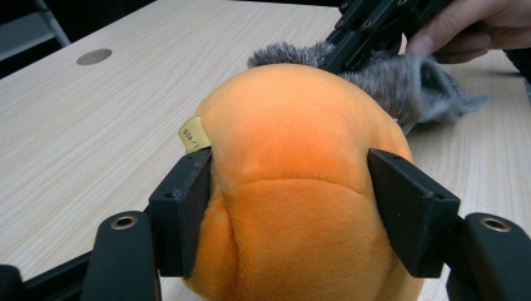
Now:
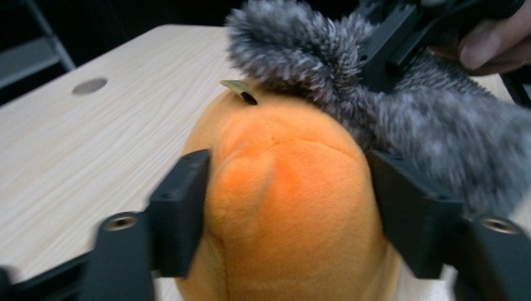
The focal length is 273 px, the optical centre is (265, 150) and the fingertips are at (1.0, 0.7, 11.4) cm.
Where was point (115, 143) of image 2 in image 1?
[126, 110]
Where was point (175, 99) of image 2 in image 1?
[183, 69]
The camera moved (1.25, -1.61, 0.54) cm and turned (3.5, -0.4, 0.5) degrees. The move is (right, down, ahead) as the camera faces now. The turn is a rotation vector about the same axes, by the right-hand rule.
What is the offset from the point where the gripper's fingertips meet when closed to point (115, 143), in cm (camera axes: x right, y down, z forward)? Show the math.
Same point in image 1: (126, 110)
Lens distortion: small
Without the rotation = (126, 110) rotated by (-3.5, 0.4, -0.5) degrees = (129, 128)
Parallax in y = 128 - 143 = -15 px
Pixels from centre = 128 - 150 = -22 px
Depth = (focal length · move down - pixels from centre · move ahead) / parallax = (273 · (-1.61) - (-22) · 0.54) / (-15) = (-439.53 - (-11.88)) / (-15) = -427.65 / (-15) = 28.5 cm
Right of the camera ≈ -15.8 cm
Down from the camera ≈ -0.8 cm
Offset = (right, down, depth) - fingertips = (-15.8, -0.8, 28.5) - (1.0, 0.7, 11.4) = (-16.8, -1.5, 17.1) cm
Between the fingers? no
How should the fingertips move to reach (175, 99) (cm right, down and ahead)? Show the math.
Same point in image 1: (183, 69)
Lens distortion: small
Without the rotation = (183, 69) rotated by (-3.5, 0.4, -0.5) degrees = (186, 88)
Parallax in x = 186 - 175 = 11 px
Pixels from centre = 186 - 265 = -79 px
Depth = (focal length · move right - pixels from centre · move ahead) / parallax = (273 · 1.25 - (-79) · 0.54) / 11 = (341.25 - (-42.66)) / 11 = 383.91 / 11 = 34.9 cm
Right of the camera = (x - centre x) · depth / focal length = (175 - 265) · 34.9 / 273 = -11.5 cm
Down from the camera = (y - centre y) · depth / focal length = (99 - 150) · 34.9 / 273 = -6.5 cm
Offset = (right, down, depth) - fingertips = (-11.5, -6.5, 34.9) - (1.0, 0.7, 11.4) = (-12.5, -7.2, 23.5) cm
Between the fingers? no
